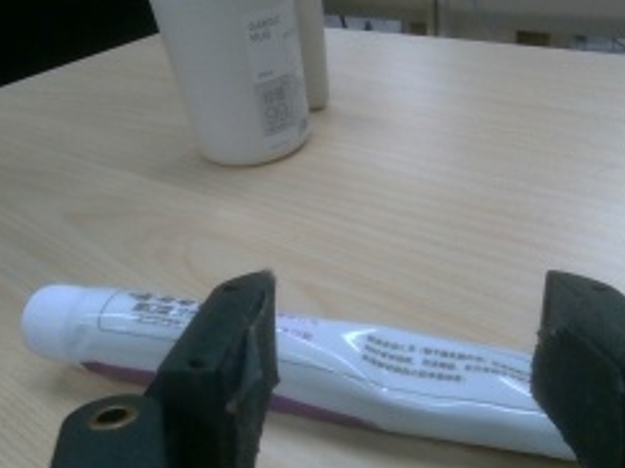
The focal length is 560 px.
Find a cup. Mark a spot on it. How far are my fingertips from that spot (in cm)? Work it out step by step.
Where the fingertips would meet: at (400, 307), depth ≈ 11.2 cm
Cup: at (222, 6), depth ≈ 26.9 cm
Forward = object depth - fingertip depth = 26.9 - 11.2 = 15.7 cm
Right of the fingertips ≈ -7.3 cm
Down from the fingertips ≈ -13.6 cm
Distance = √(forward² + right² + down²) = √(15.7² + (-7.3)² + (-13.6)²) = 22.0 cm
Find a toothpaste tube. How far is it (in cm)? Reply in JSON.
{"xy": [387, 379], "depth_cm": 16.2}
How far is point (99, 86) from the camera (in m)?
0.480
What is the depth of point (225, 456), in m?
0.071
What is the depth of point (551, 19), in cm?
151.5
